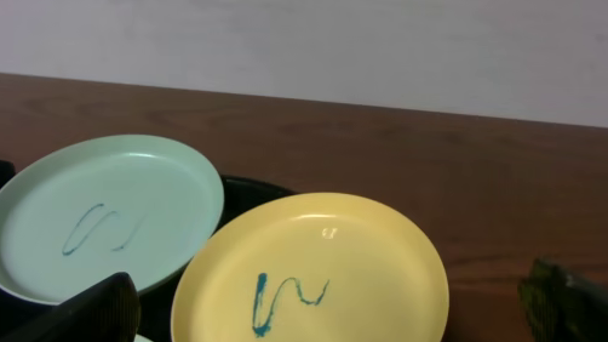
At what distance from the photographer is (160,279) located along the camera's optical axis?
28.6cm

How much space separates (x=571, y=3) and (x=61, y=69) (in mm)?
773

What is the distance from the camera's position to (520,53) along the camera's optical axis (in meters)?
0.529

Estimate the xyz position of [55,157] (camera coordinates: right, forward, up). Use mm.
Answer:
(-229, 369, 13)

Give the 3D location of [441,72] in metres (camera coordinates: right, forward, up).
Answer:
(0.202, 0.561, 0.144)

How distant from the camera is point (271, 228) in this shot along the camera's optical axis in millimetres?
329

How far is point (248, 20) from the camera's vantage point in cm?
56.2

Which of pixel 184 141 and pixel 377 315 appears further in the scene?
pixel 184 141

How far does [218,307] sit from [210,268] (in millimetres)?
31

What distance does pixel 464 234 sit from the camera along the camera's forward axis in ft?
1.186

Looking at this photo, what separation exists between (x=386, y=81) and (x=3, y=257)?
0.488 m

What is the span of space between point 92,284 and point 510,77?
0.563 meters

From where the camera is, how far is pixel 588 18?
0.492 metres

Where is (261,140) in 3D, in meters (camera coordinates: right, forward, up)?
(-0.054, 0.504, 0.040)

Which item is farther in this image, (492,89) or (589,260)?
(492,89)

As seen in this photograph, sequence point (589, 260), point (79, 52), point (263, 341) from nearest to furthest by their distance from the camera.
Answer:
1. point (263, 341)
2. point (589, 260)
3. point (79, 52)

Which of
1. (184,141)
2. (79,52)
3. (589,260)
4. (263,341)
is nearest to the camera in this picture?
(263,341)

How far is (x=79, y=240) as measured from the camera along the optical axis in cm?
32.6

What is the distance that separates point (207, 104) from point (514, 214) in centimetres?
43.4

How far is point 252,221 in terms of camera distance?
32.7 cm

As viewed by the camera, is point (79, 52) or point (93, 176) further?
point (79, 52)

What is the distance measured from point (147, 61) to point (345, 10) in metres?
0.321

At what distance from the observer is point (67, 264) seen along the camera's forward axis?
1.003 feet
